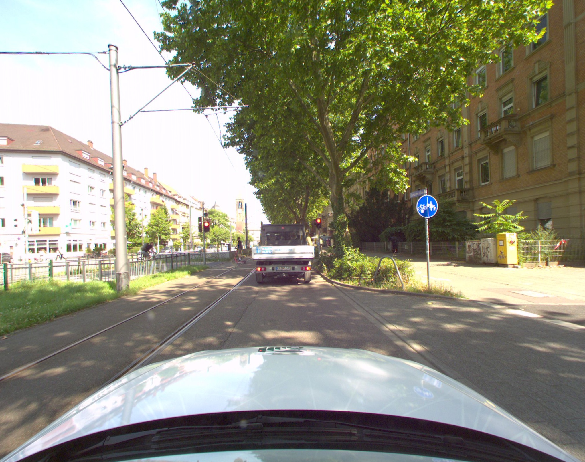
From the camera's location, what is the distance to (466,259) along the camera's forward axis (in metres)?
14.0

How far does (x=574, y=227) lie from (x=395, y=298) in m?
14.5

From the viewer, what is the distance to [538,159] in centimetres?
1752

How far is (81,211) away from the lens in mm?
42168

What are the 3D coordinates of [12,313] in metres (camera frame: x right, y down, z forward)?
(-5.98, 1.73, 5.51)

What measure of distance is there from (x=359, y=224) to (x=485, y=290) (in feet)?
76.3

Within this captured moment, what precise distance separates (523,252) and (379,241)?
17.7 meters

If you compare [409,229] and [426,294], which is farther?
[409,229]

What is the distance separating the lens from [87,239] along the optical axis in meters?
43.0

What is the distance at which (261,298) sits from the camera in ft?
24.5

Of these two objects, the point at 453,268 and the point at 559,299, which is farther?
the point at 453,268

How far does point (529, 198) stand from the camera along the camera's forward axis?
700 inches

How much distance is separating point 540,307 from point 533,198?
15.7 metres

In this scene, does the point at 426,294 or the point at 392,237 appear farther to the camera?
the point at 392,237

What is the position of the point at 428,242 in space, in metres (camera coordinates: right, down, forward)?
(8.85, 0.80, 18.84)

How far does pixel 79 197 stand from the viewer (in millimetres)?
41833

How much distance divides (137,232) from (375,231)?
32953 mm

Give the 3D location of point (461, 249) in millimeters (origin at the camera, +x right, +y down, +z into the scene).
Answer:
(9388, 1041, 16130)

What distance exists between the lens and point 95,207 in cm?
4539

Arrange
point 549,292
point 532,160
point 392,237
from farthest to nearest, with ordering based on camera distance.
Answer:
point 392,237 > point 532,160 > point 549,292

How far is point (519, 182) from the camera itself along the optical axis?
1861cm

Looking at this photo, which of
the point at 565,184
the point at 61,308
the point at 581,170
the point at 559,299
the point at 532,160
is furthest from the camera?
the point at 532,160

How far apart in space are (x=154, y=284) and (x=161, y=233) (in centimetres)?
4304
